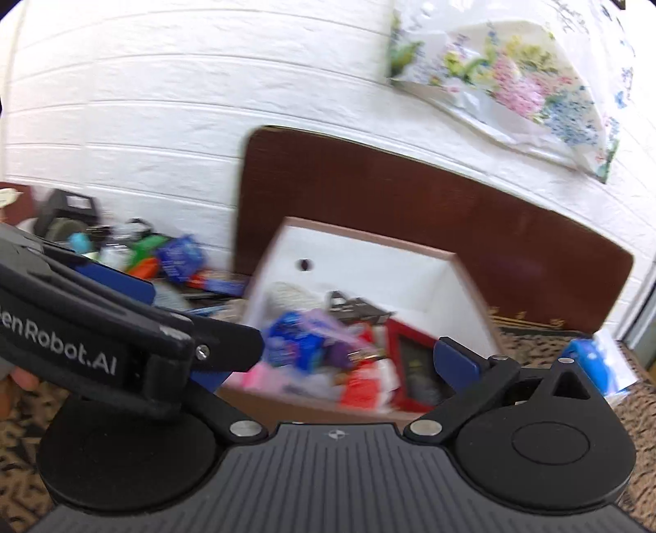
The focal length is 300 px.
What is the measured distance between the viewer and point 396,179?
411 mm

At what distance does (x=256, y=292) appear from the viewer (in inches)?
11.27

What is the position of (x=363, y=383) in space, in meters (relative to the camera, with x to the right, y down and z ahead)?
(0.027, 0.121, 0.298)

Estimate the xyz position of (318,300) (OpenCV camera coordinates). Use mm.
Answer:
(-22, 42, 366)

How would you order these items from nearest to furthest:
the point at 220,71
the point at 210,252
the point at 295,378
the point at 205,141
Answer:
the point at 295,378, the point at 220,71, the point at 205,141, the point at 210,252

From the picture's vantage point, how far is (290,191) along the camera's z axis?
1.378 ft

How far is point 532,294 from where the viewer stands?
1.630 feet

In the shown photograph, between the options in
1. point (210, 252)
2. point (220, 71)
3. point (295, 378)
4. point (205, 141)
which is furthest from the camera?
point (210, 252)

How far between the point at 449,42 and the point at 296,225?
329 mm

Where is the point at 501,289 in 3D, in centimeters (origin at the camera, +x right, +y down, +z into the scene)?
(29.4, 4.2, 49.1)

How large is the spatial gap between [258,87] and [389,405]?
0.43 m

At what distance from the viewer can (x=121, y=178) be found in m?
0.41

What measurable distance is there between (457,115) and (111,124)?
21.34 inches

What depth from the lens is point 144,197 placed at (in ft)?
1.40

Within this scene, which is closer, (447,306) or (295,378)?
(295,378)

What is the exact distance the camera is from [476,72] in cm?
32.2

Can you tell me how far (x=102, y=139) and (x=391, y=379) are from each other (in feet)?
1.86

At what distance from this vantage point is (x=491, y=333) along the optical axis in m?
0.31

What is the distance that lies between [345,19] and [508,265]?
1.522 feet

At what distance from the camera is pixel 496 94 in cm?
34.0

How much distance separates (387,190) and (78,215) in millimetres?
473

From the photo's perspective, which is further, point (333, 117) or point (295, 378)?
point (333, 117)
